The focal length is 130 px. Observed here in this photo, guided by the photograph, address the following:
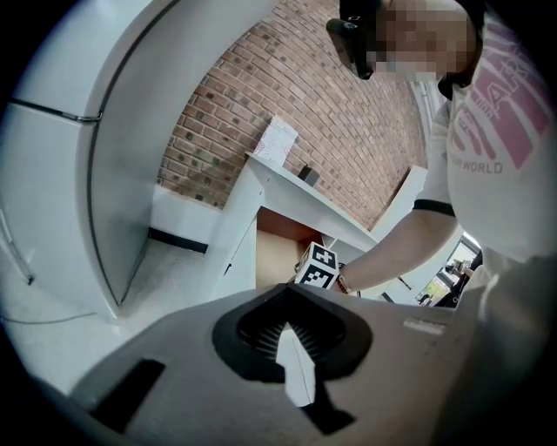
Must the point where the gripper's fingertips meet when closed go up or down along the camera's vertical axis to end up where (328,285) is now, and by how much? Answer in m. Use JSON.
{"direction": "down", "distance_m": 0.063}

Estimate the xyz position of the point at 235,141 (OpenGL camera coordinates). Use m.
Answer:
(-0.257, 0.439, -0.628)

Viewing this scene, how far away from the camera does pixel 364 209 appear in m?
1.389

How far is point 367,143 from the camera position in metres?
0.932

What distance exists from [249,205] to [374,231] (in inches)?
69.88

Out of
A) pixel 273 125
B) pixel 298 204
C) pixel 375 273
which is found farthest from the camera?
pixel 273 125

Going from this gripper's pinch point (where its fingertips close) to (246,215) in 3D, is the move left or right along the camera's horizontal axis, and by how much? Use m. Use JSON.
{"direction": "left", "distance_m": 0.097}

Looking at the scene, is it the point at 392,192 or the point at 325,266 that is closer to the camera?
the point at 325,266

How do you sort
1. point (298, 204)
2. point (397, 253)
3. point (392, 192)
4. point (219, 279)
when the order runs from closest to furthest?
point (397, 253) < point (298, 204) < point (219, 279) < point (392, 192)

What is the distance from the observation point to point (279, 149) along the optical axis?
0.671 metres

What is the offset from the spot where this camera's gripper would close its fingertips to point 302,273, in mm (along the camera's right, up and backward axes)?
(28, -41, -122)

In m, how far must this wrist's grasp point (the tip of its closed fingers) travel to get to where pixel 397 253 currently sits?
0.210

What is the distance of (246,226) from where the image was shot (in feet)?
1.013

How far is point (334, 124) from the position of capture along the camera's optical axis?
757 mm

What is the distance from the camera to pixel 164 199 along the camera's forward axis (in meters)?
0.597

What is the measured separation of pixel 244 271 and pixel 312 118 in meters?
0.912

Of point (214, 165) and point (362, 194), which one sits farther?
point (362, 194)

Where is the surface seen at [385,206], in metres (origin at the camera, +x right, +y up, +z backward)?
(1.444, 0.221, -1.576)

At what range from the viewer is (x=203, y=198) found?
71.5 cm

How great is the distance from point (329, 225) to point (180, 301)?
2.753ft

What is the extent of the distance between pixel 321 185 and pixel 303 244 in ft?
2.045

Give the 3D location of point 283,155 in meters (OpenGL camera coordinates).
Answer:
(0.002, 0.376, -0.693)

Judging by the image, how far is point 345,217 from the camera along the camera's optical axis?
0.325 metres

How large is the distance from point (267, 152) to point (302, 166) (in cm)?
29.9

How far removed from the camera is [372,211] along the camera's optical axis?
58.09 inches

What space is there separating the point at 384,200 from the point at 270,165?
185.3cm

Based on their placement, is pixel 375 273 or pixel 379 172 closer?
pixel 375 273
